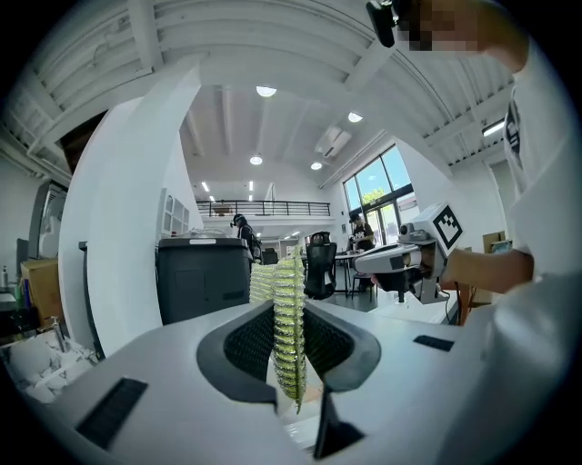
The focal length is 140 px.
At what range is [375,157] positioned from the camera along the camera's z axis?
176.24 inches

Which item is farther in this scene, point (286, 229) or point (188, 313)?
point (286, 229)

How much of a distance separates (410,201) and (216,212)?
7.479 meters

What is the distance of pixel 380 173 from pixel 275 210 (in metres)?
4.742

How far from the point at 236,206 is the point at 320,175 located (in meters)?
4.556

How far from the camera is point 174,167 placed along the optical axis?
5.753ft

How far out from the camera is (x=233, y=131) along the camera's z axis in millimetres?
4091

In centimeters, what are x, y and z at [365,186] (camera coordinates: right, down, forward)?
(334.1, -204.5, 532.2)

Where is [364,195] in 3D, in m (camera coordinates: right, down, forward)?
(3.324, -1.661, 5.428)

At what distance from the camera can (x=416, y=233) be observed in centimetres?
18.4

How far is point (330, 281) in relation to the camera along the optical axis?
5.289 ft

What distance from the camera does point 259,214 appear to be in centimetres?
613.4

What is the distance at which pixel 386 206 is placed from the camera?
14.861 ft

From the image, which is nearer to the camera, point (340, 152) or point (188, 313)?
point (188, 313)

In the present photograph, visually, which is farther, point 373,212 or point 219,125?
point 373,212

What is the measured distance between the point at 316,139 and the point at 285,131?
1.258 meters

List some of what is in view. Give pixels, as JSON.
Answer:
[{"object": "mesh scrubber", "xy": [289, 278]}]

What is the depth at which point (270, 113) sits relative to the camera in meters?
3.568
